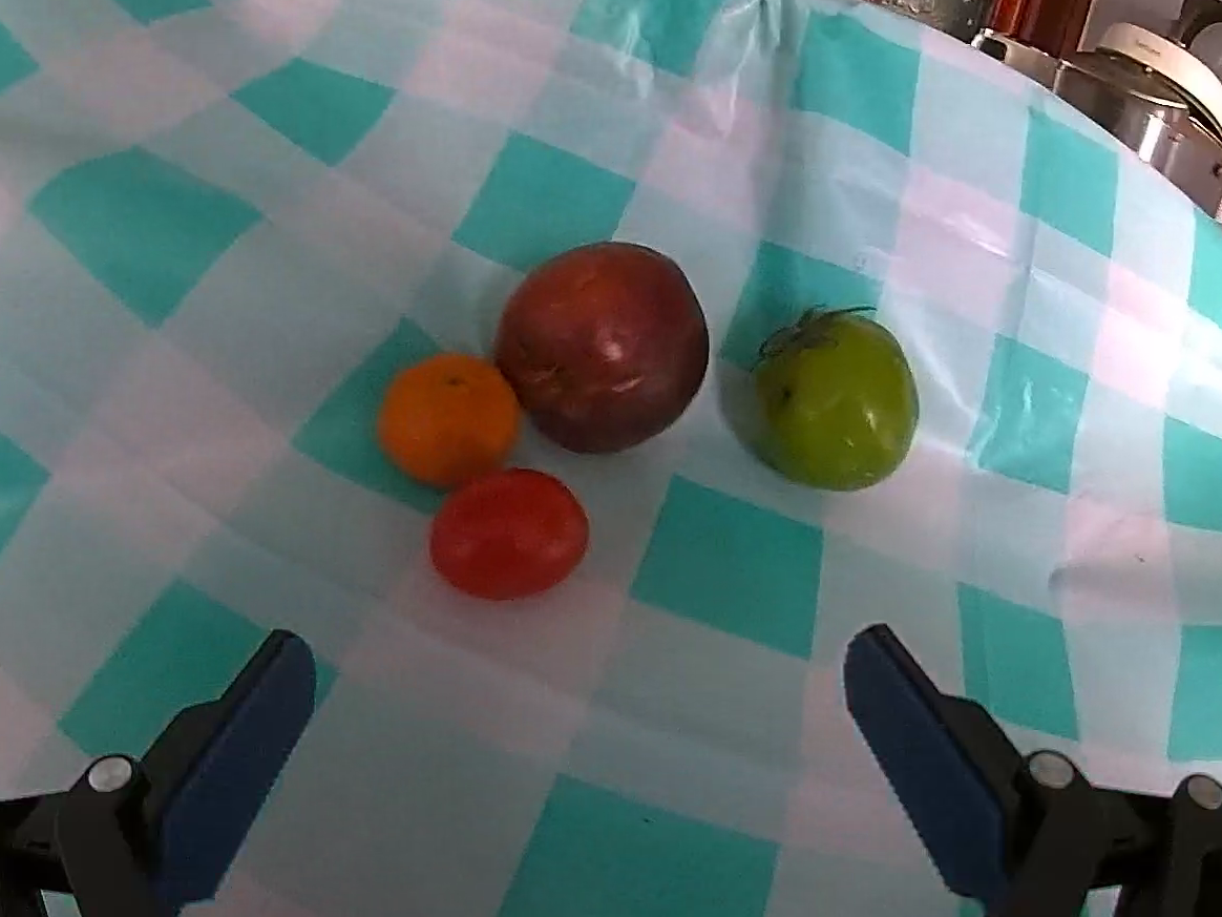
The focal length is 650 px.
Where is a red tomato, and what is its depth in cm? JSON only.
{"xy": [510, 533], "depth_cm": 16.3}
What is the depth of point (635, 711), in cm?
15.9
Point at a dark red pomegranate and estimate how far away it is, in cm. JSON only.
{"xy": [602, 348], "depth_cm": 19.3}
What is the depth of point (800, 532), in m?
0.218
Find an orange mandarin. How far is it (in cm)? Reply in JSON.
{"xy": [448, 419], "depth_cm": 18.7}
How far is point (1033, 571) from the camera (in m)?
0.220
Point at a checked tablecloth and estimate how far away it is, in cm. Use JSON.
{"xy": [164, 206], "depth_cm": 15.8}
